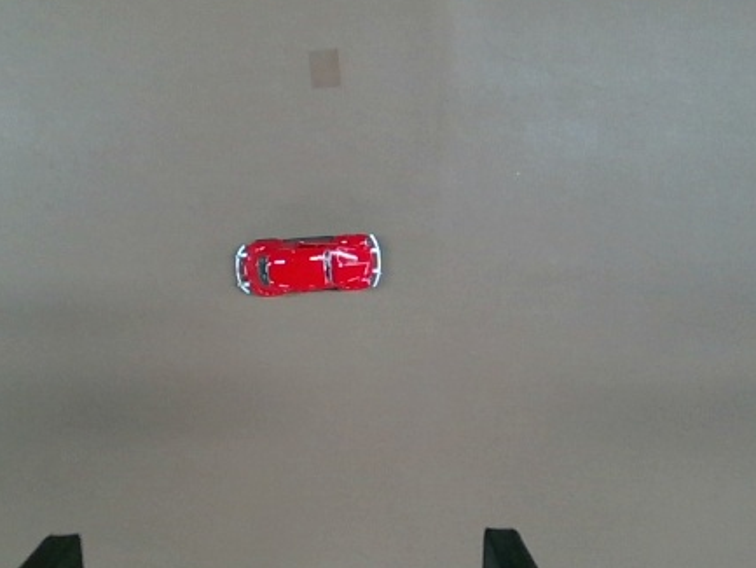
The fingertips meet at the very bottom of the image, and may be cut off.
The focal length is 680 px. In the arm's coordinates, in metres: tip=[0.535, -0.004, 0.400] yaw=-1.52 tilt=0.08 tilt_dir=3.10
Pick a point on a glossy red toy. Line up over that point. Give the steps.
Glossy red toy: at (337, 263)
Where the gripper would land: (320, 289)
Error right in the image: about 0.014 m
Error up in the image: about 0.020 m
Image right, in the arm's axes = (cos(yaw), sin(yaw)) = (cos(-1.52), sin(-1.52)) = (0.051, -0.999)
Image up, in the arm's axes = (-sin(yaw), cos(yaw)) = (0.999, 0.051)
Move = error right * image right + error up * image up = 0.014 * (0.051, -0.999) + 0.020 * (0.999, 0.051) = (0.021, -0.013) m
Target = tip + move = (0.535, -0.004) + (0.021, -0.013) = (0.556, -0.017) m
Length of the move = sqrt(0.021^2 + (-0.013)^2) = 0.025 m
Lined up before moving (within 0.02 m)? 0.025 >= 0.02, so no
